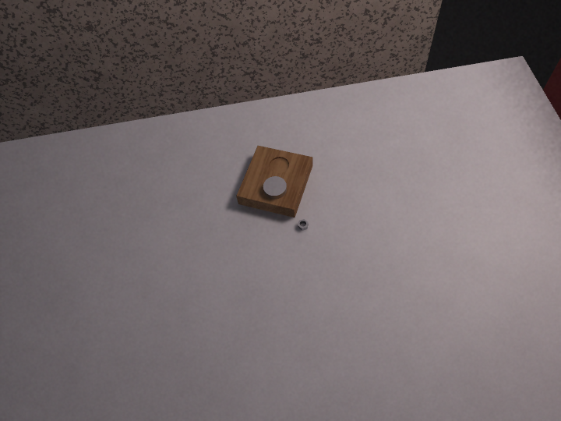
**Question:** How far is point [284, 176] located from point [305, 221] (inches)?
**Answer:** 2.8 in

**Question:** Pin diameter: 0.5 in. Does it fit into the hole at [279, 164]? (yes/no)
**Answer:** yes

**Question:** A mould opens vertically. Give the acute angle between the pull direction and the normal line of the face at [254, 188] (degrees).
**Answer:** 0°

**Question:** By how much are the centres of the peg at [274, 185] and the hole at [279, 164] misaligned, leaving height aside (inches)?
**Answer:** 1.6 in

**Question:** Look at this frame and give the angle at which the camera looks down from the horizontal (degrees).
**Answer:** 59°

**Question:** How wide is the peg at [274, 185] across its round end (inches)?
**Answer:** 1.2 in

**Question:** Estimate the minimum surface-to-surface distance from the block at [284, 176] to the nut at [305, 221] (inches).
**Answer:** 0.4 in

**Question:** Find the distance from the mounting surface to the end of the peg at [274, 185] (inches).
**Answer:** 0.3 in

